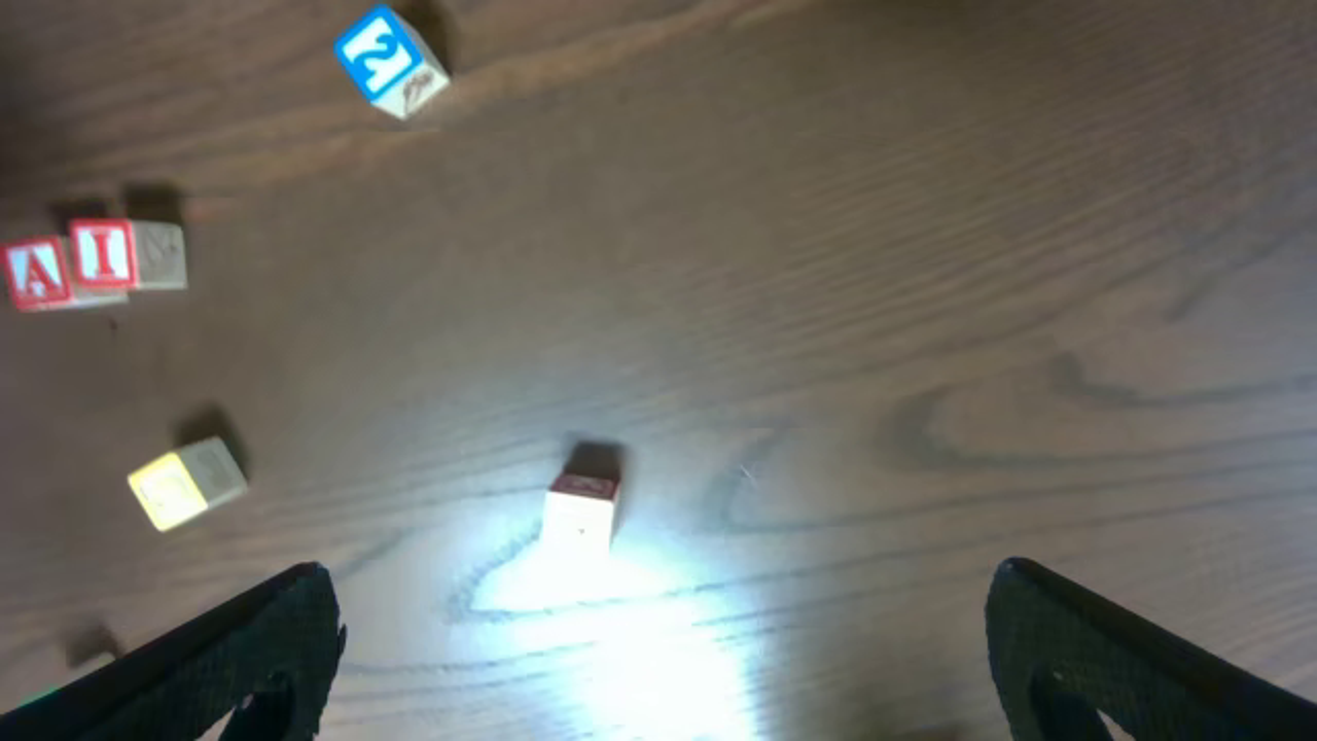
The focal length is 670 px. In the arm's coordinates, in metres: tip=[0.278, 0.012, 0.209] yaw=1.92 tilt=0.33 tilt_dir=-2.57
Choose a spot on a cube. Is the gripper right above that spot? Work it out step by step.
Cube: pixel (130, 256)
Spot straight below the gripper: (690, 393)
Gap right in the image ≈ -0.251 m
Gap up in the image ≈ 0.063 m
Image right, in the arm's axes = (cos(yaw), sin(yaw)) = (cos(1.92), sin(1.92)) = (-0.342, 0.940)
Image up, in the arm's axes = (-sin(yaw), cos(yaw)) = (-0.940, -0.342)
Move = gap right × image right + gap up × image up = -0.251 × (-0.342, 0.940) + 0.063 × (-0.940, -0.342) = (0.027, -0.257) m
Goal = tip + move = (0.278, 0.012) + (0.027, -0.257) = (0.305, -0.245) m
Length of the move = √(0.027² + (-0.257)²) = 0.258 m
Lined up (within 0.02 m)? 0.258 ≥ 0.02, so no
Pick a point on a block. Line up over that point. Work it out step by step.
Block: pixel (385, 58)
Spot straight below the gripper: (690, 393)
Gap right in the image ≈ -0.127 m
Gap up in the image ≈ 0.143 m
Image right, in the arm's axes = (cos(yaw), sin(yaw)) = (cos(1.92), sin(1.92)) = (-0.342, 0.940)
Image up, in the arm's axes = (-sin(yaw), cos(yaw)) = (-0.940, -0.342)
Move = gap right × image right + gap up × image up = -0.127 × (-0.342, 0.940) + 0.143 × (-0.940, -0.342) = (-0.091, -0.168) m
Goal = tip + move = (0.278, 0.012) + (-0.091, -0.168) = (0.187, -0.156) m
Length of the move = √((-0.091)² + (-0.168)²) = 0.191 m
Lined up to begin with (within 0.02 m)? 0.191 ≥ 0.02, so no
